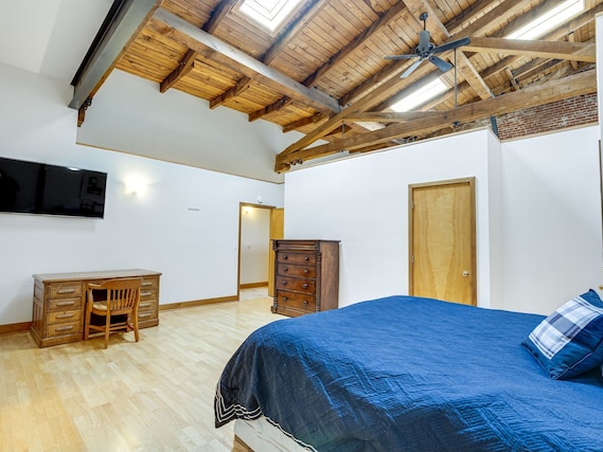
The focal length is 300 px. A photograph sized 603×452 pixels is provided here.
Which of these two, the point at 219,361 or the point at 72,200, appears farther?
the point at 72,200

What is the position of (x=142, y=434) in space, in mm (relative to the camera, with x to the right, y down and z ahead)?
(-1016, 1328, 1856)

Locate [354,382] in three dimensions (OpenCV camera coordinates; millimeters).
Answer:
(197, 596, 1150)

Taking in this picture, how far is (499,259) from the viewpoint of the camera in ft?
13.0

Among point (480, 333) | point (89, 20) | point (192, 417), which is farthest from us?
point (89, 20)

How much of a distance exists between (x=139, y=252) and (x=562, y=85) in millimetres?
6355

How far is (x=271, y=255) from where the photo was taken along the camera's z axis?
6887 millimetres

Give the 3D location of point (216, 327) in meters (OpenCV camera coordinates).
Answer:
(-1.21, 1.44, 4.19)

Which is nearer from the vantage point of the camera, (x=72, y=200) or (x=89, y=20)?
(x=89, y=20)

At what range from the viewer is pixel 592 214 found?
3630mm

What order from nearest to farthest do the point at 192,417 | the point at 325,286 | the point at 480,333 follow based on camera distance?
the point at 480,333 → the point at 192,417 → the point at 325,286

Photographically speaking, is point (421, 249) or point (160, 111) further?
point (160, 111)

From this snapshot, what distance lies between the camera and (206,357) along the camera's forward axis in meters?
3.12

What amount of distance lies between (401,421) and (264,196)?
607 cm

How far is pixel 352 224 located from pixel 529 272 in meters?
2.32

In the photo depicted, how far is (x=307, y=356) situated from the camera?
1346mm

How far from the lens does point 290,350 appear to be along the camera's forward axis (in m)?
1.41

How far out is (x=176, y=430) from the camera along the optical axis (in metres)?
1.92

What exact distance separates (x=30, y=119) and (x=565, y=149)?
6.80 m

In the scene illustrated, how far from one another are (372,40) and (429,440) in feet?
16.0

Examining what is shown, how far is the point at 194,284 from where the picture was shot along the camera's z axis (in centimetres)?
548

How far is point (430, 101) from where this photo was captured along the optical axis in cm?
619

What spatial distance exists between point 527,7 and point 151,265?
6528 millimetres
